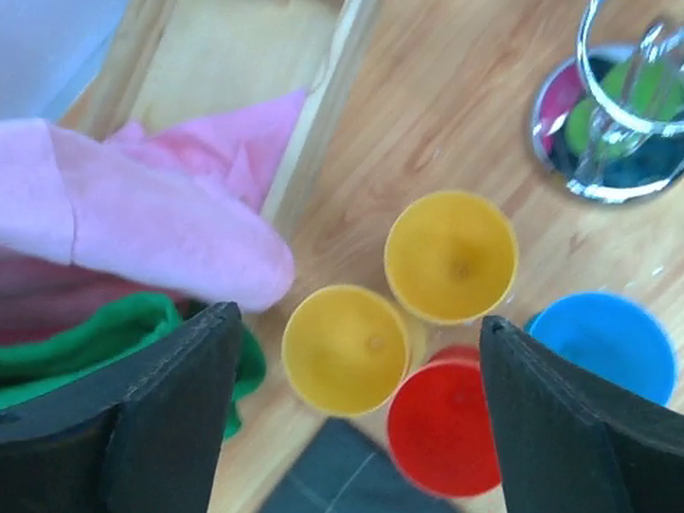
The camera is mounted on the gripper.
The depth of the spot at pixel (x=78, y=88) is 0.65 meters.
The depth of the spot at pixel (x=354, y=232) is 0.54 meters.
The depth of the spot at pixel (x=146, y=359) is 0.10 meters.
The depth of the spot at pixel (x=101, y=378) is 0.10 meters.
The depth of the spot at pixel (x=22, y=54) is 0.59 meters.
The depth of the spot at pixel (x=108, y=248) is 0.24 meters.
